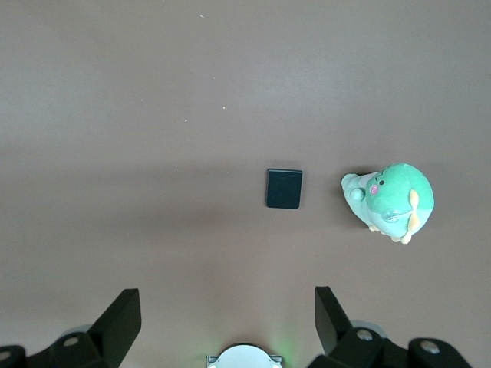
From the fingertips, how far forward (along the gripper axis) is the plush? 303 mm.
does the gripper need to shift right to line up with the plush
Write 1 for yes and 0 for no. 1
